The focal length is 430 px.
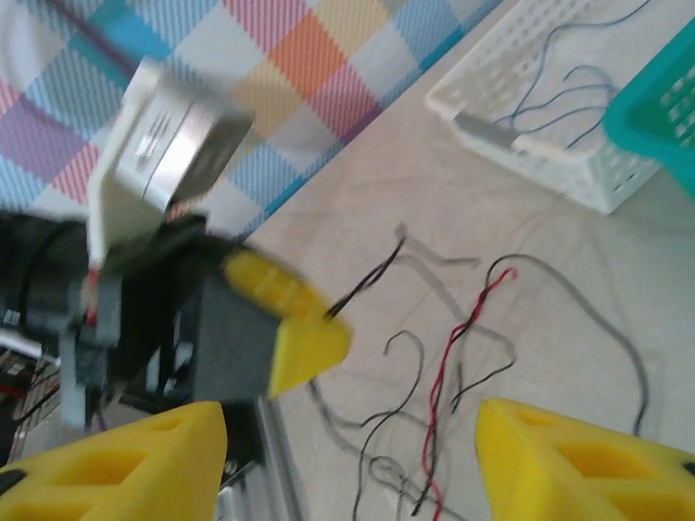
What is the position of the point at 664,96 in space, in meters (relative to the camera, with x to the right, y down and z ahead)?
(0.204, -0.105, 0.268)

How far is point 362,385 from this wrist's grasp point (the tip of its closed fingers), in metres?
0.32

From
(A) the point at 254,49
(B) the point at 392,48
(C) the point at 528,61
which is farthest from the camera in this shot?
(B) the point at 392,48

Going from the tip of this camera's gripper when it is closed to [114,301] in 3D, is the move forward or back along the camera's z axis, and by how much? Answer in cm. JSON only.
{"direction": "forward", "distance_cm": 4.6}

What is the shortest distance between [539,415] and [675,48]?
29.7 centimetres

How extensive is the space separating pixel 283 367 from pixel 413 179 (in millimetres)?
393

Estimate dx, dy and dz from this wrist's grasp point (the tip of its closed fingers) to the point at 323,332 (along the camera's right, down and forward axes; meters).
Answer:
(-0.009, -0.006, 0.082)

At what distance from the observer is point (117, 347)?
145mm

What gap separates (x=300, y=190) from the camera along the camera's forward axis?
0.67 m

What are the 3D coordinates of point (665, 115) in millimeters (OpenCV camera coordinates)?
(208, -95, 273)

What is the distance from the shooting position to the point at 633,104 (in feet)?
0.86

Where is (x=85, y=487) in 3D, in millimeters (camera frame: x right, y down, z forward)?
(-37, 33, 61)

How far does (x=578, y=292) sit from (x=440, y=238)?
0.15m

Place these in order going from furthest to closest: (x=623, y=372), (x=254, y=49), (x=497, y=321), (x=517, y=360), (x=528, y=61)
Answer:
(x=254, y=49) → (x=528, y=61) → (x=497, y=321) → (x=517, y=360) → (x=623, y=372)

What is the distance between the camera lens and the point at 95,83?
55.0cm

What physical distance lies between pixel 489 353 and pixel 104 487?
0.33 metres

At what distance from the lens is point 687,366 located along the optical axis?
263 mm

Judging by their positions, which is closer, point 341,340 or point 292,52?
point 341,340

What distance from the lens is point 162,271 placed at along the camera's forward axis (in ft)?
0.53

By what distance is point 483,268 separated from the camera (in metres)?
0.39

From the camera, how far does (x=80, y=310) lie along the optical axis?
0.473ft

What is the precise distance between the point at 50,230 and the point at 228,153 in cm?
8.5

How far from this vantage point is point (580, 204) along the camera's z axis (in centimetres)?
36.5

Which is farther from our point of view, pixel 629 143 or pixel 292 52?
pixel 292 52

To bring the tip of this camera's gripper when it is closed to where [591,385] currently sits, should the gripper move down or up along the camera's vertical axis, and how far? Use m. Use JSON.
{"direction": "down", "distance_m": 0.049}

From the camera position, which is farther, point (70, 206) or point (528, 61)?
point (70, 206)

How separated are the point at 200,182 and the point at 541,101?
1.365 ft
